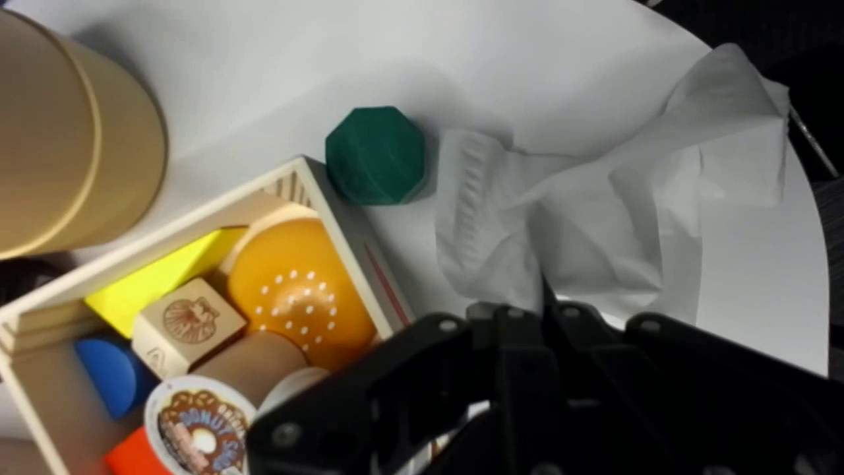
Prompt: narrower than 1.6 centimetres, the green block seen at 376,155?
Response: No

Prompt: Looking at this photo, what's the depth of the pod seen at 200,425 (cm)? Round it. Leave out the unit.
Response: 16

